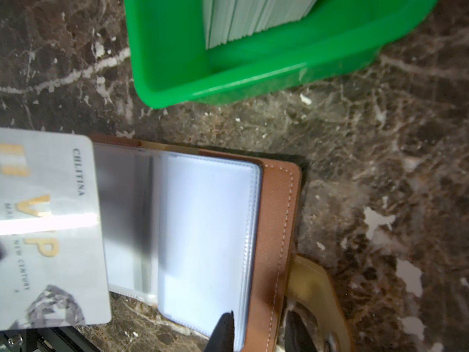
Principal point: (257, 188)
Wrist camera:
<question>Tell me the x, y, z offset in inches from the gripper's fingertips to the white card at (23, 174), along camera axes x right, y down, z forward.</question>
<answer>(-3.5, -2.4, -0.4)</answer>
